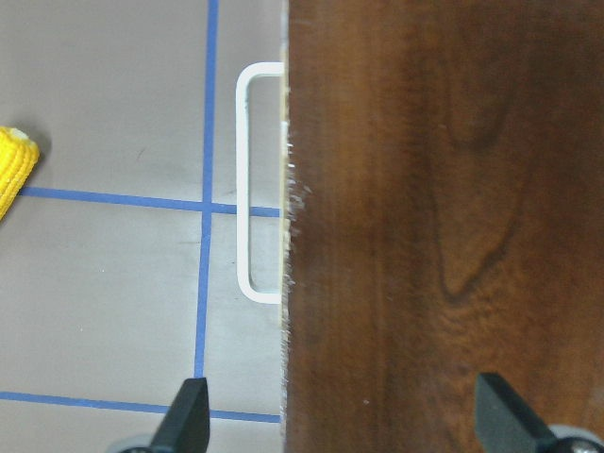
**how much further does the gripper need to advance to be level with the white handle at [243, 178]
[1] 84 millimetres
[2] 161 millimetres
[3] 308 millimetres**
3

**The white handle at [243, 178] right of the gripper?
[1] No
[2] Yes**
1

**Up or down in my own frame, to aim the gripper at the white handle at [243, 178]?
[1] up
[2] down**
1

